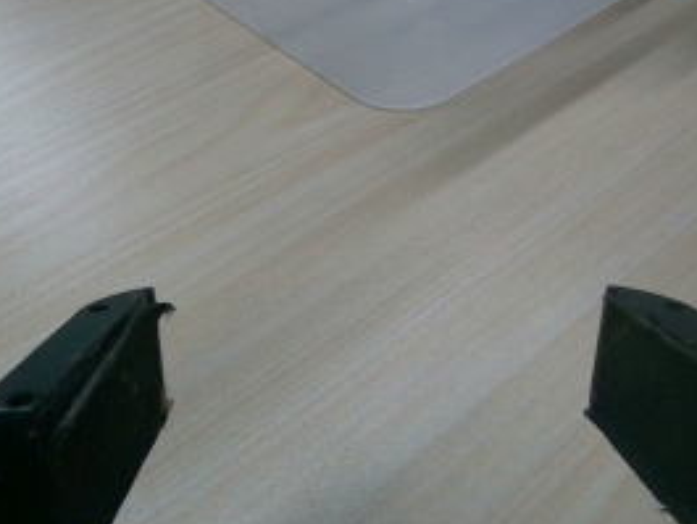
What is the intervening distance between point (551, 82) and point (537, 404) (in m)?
0.16

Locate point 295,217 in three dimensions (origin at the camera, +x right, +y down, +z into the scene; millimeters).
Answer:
(-19, -16, 200)

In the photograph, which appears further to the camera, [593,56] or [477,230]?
[593,56]

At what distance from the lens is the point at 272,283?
0.18 m

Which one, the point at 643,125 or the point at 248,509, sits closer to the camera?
the point at 248,509

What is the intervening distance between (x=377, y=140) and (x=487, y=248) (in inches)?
2.61

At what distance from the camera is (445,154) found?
221 mm

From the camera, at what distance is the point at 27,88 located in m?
0.25

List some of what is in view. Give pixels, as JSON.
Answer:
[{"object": "clear box", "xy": [408, 25]}]

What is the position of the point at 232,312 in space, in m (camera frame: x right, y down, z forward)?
(-0.036, 0.015, 0.175)

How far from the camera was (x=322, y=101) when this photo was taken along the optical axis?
0.24 metres

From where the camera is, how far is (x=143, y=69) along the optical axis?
0.26 metres

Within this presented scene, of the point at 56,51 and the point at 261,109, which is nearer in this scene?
the point at 261,109

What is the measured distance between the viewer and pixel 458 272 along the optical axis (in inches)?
7.25

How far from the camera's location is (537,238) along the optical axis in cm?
19.3

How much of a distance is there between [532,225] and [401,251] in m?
0.05

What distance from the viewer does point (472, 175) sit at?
0.700 feet

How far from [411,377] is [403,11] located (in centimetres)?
20.7
